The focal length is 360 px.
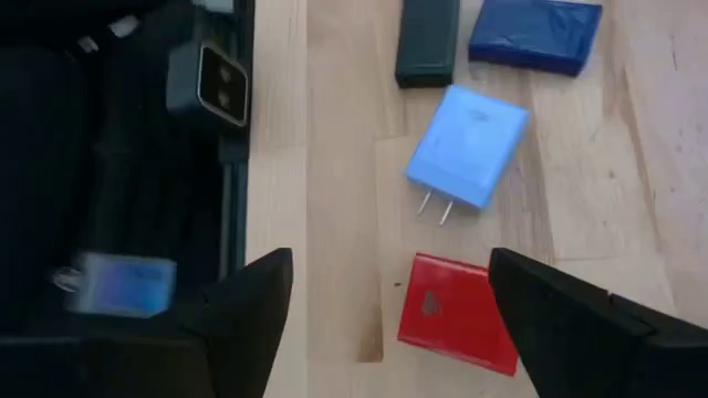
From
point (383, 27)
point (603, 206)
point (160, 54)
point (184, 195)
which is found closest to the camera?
point (603, 206)

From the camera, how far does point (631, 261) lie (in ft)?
0.569

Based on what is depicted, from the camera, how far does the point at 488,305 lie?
0.164 meters

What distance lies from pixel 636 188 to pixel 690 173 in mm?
24

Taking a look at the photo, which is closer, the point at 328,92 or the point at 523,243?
the point at 523,243

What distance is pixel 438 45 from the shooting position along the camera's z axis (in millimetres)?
208

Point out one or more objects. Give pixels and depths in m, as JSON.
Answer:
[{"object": "black frame rail", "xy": [238, 166], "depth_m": 0.256}, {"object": "dark blue block", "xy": [537, 34], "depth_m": 0.190}, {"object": "black block", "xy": [426, 39], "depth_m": 0.211}, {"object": "red block", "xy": [456, 318], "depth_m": 0.167}]

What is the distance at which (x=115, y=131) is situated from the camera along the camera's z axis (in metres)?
0.303

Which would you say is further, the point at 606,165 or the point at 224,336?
the point at 606,165

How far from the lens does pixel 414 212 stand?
0.693 ft

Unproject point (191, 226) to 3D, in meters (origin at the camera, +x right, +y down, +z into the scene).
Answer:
(-0.122, 0.019, 0.266)

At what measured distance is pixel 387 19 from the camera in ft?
0.791

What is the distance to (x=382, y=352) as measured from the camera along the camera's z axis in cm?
20.2

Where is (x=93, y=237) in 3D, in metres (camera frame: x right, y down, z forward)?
(-0.215, 0.030, 0.291)

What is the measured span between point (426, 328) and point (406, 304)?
0.014 m

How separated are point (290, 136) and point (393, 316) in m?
0.136

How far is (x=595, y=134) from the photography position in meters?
0.189

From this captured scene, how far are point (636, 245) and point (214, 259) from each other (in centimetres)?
25.1
